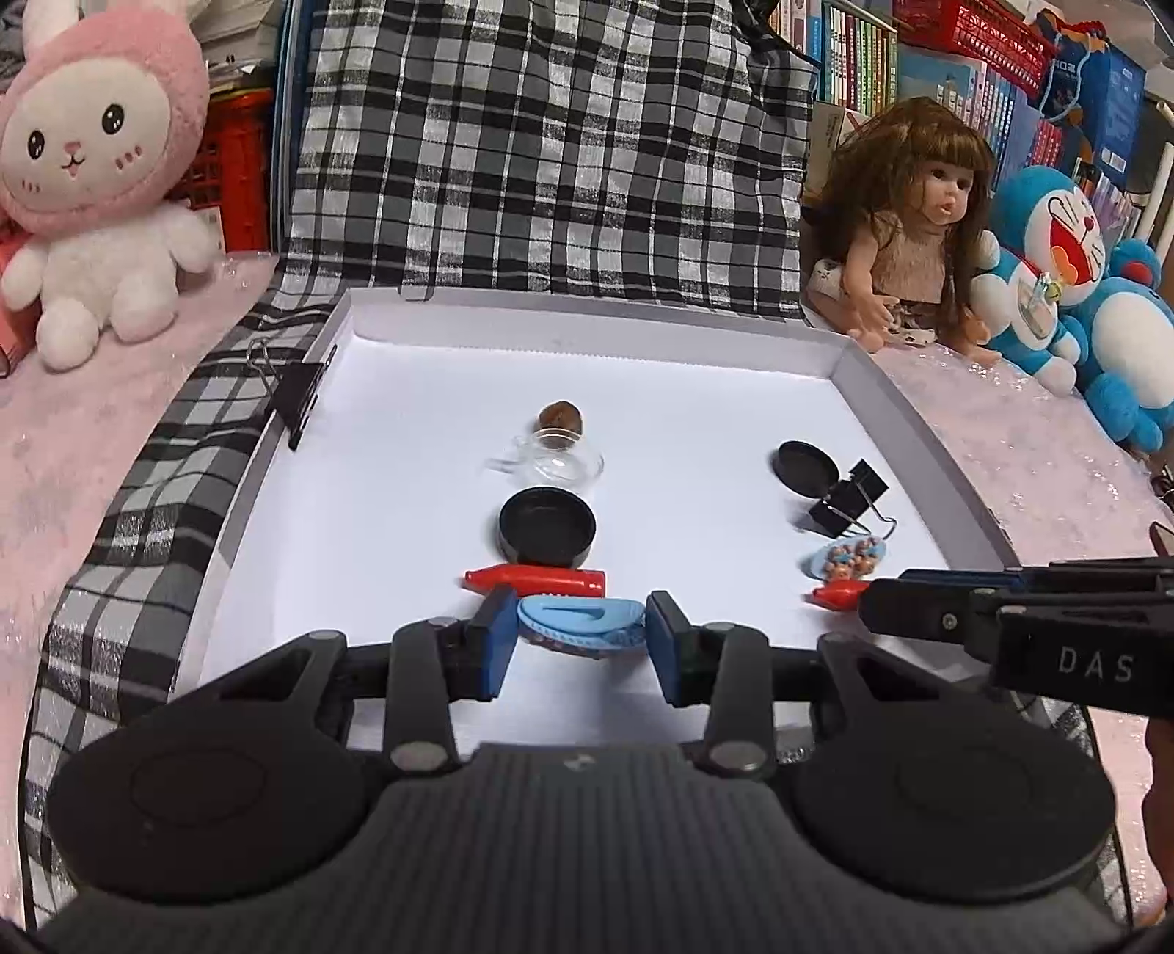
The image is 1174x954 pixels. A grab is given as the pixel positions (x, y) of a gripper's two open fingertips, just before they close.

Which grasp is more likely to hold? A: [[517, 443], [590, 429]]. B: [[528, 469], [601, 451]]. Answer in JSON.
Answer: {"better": "A", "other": "slips"}

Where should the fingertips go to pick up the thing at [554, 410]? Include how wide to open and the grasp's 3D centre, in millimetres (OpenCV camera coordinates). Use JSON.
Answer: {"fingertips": [[548, 397], [567, 480]], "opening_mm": 55, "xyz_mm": [-10, -14, 236]}

